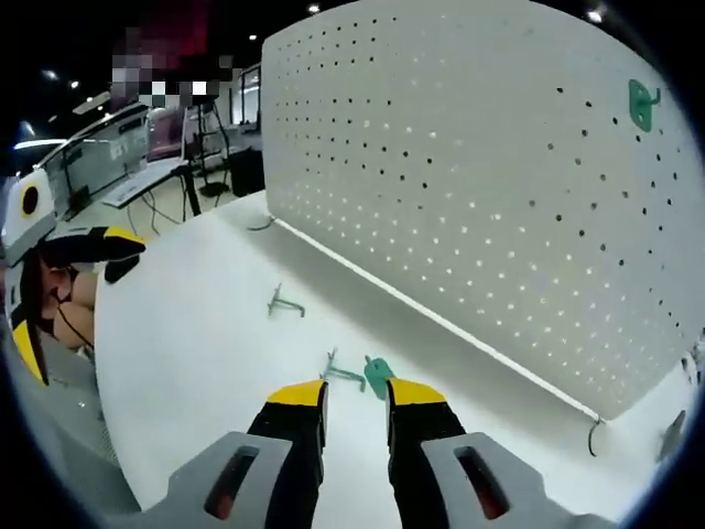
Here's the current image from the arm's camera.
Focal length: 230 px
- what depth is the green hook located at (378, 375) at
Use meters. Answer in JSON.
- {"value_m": 0.213}
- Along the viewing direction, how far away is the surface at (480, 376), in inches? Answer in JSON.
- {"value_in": 8.5}
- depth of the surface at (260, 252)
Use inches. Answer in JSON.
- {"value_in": 14.2}
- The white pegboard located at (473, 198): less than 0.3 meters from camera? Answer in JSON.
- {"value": true}
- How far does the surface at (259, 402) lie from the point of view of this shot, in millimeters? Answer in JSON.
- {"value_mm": 183}
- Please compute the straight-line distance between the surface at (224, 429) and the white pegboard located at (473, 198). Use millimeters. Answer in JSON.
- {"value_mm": 311}
